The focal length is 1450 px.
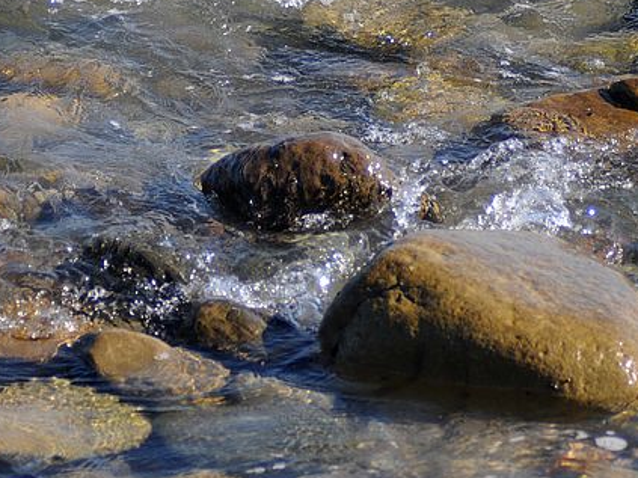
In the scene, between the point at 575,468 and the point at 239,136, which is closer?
the point at 575,468

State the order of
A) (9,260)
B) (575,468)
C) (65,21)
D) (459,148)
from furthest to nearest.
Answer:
1. (65,21)
2. (459,148)
3. (9,260)
4. (575,468)

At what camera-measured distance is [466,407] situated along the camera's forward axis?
14.2 ft

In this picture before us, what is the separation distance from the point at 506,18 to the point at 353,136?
1.75 meters

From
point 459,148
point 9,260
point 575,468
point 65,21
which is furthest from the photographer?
point 65,21

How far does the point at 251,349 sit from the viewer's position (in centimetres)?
474

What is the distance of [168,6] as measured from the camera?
25.3 feet

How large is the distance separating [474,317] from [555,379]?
30 cm

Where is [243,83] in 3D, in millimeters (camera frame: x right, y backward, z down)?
(-359, -6912, -741)

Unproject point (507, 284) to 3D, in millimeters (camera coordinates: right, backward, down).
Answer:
(580, -4453, 139)

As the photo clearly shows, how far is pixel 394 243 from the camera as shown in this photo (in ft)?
15.3

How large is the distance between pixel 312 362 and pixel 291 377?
11cm

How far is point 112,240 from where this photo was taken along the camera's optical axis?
5.31m

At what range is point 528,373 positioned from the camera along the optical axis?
4.30m

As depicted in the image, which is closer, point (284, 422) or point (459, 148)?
point (284, 422)

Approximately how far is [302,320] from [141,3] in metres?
3.33

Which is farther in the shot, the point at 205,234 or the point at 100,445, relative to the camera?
the point at 205,234

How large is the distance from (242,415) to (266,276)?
3.03 feet

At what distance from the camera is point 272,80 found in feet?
22.8

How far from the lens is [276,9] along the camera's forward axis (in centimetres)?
768

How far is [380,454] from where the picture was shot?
4.11 m

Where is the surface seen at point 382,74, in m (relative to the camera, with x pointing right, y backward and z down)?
(0.30, -6.94, -0.79)

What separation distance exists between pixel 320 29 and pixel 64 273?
108 inches
